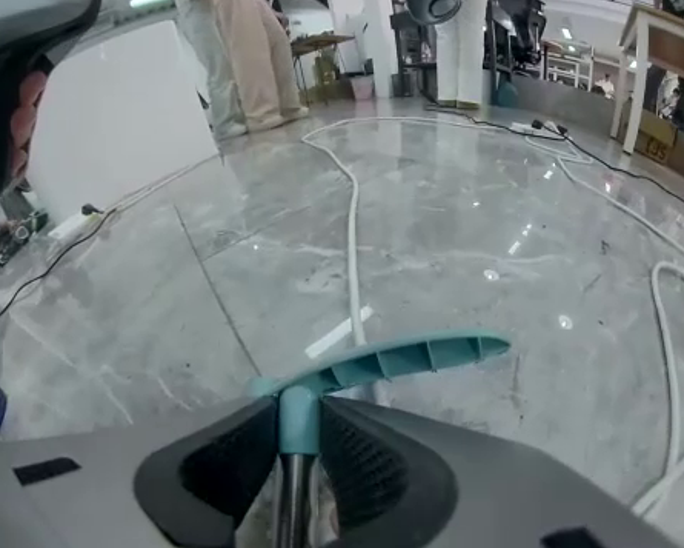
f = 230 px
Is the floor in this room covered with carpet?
No, it's smooth and shiny
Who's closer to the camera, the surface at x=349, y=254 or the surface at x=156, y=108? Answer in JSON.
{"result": "surface at x=349, y=254"}
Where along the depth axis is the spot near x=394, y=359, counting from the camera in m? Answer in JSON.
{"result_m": 0.101}
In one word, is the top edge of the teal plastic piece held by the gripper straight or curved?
Curved
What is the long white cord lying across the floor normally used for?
Carrying electrical power
